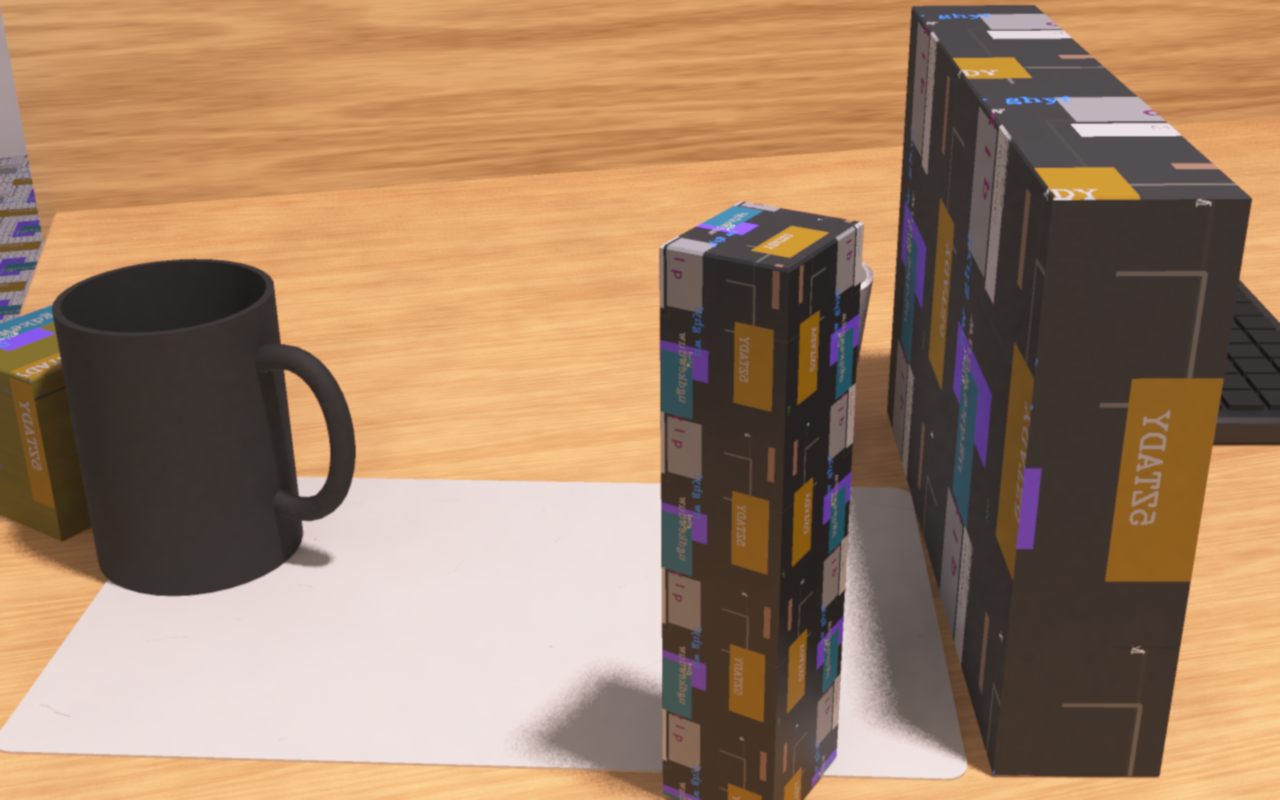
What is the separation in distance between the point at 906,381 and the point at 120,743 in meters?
0.36

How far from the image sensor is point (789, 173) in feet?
3.71

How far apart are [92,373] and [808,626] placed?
0.942ft

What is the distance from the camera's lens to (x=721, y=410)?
427 millimetres

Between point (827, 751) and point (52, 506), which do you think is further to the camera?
point (52, 506)

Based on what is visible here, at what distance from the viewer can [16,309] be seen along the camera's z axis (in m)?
2.60

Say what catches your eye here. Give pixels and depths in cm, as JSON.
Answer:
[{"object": "box", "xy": [755, 497], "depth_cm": 43.2}]

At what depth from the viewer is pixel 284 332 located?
0.86m

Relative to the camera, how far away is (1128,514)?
1.516ft

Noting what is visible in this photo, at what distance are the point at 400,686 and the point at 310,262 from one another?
47.1cm

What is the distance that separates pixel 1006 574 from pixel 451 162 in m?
0.72

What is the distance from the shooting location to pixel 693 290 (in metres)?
0.42

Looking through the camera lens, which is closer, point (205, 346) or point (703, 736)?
point (703, 736)

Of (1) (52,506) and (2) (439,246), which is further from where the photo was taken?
(2) (439,246)

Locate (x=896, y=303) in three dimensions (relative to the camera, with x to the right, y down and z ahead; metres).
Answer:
(0.120, -0.045, 0.723)

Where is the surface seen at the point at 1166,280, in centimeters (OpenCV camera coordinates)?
(14.7, -3.3, 43.1)

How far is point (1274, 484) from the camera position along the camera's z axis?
0.69m

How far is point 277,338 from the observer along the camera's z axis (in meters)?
0.61
